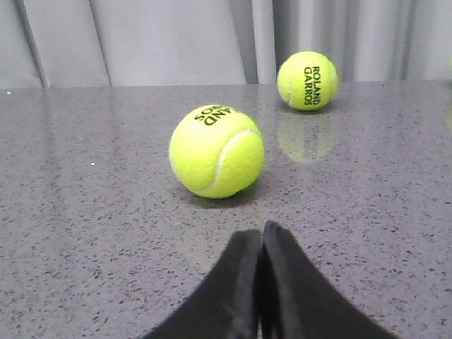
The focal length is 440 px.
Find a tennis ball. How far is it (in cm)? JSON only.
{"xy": [216, 144], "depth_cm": 29.5}
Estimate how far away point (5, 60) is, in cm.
63.6
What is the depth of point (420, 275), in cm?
24.3
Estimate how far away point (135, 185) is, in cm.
35.7
